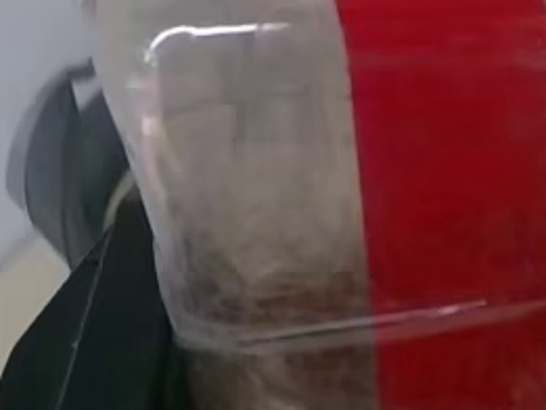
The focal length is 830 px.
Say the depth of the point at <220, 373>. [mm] 64 mm
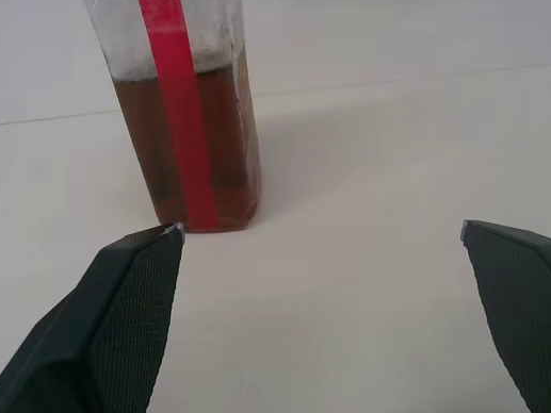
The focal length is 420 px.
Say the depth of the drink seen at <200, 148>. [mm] 160 mm
